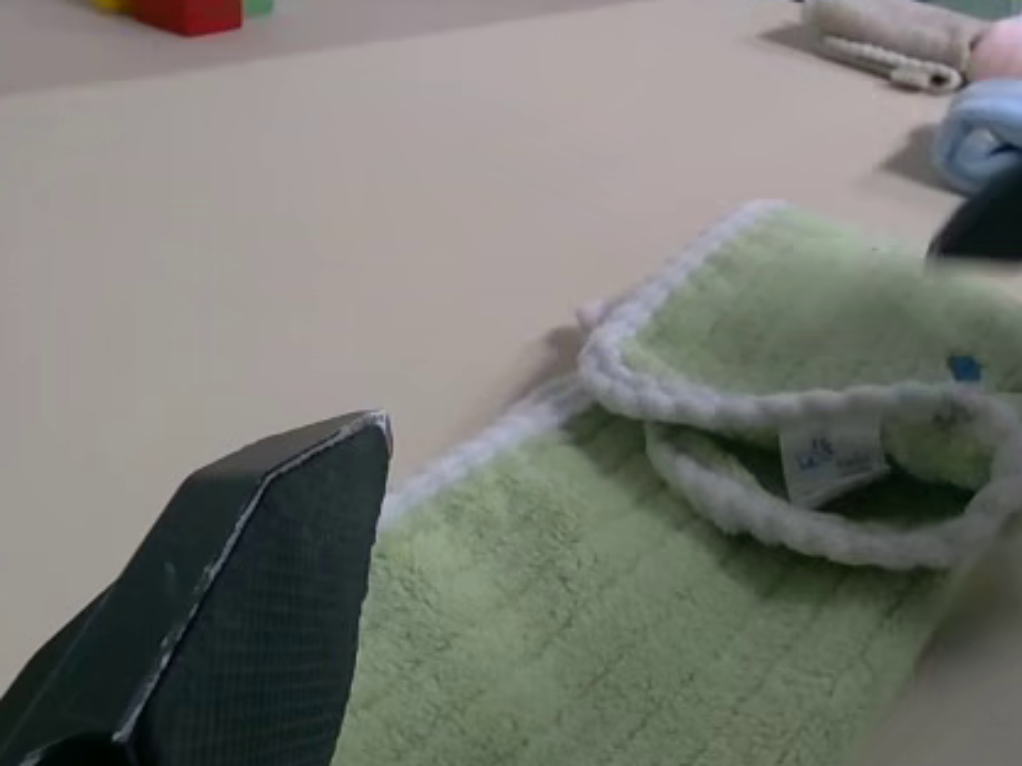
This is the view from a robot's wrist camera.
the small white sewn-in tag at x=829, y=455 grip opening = 0.9 inches
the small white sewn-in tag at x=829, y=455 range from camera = 8.9 inches
